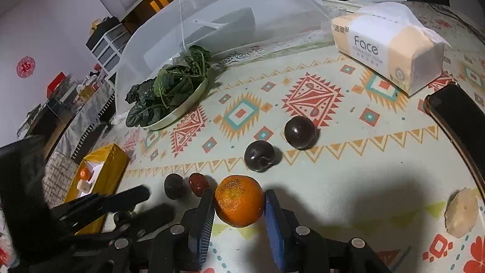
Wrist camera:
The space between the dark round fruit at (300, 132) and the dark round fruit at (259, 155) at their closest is 0.5 in.
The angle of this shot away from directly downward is 49 degrees.
